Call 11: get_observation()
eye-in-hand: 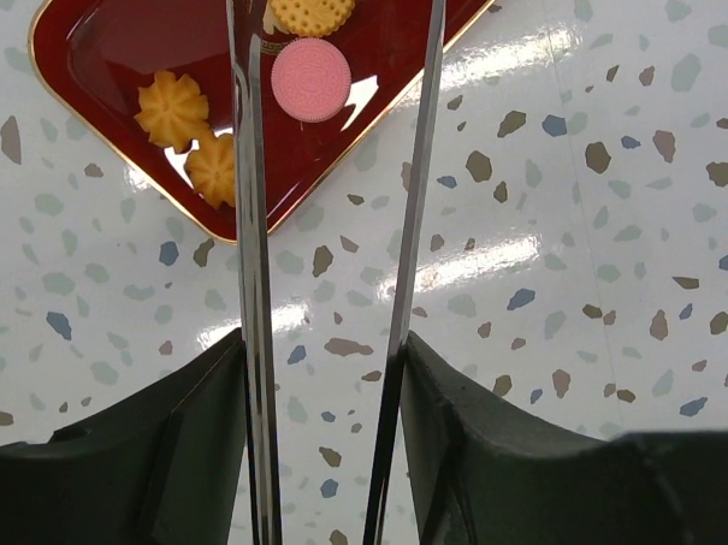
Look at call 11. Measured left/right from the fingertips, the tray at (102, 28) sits 5 in to the left.
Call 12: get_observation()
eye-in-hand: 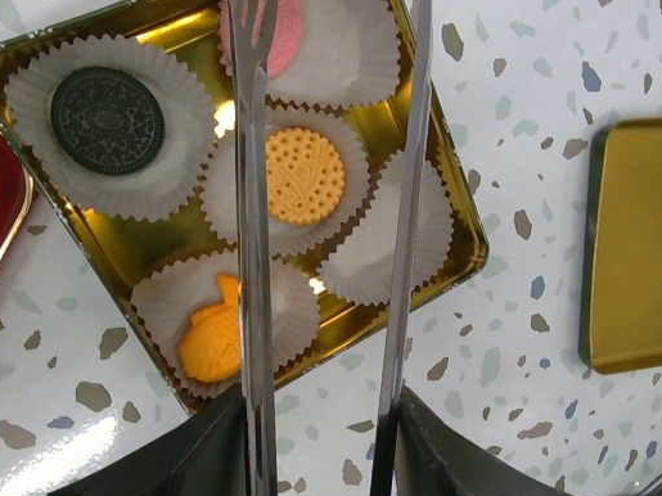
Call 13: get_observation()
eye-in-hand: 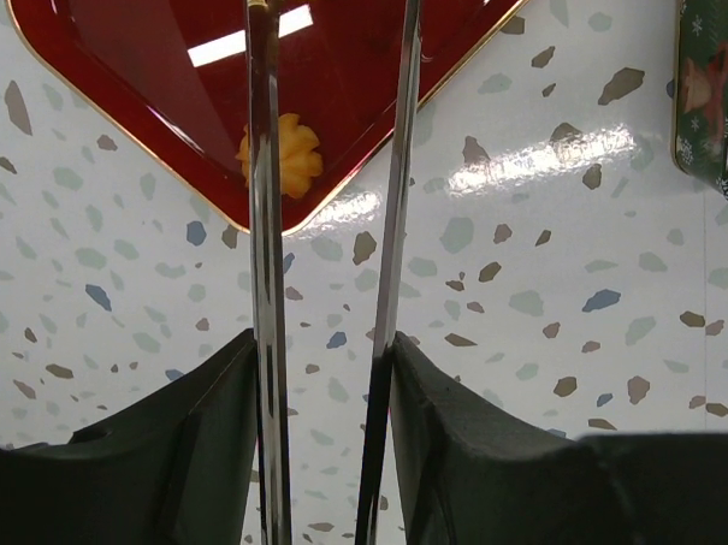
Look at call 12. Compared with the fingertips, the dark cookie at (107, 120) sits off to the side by 4 in to the left.
